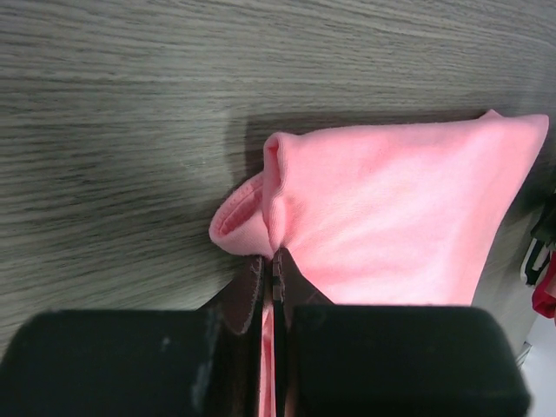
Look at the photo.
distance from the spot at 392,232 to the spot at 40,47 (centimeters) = 17
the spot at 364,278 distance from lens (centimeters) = 19
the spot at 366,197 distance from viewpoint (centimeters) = 16
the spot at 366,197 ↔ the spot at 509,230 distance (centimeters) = 27
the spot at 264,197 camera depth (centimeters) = 13
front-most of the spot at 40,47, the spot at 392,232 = spot at 40,47
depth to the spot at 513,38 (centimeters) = 21
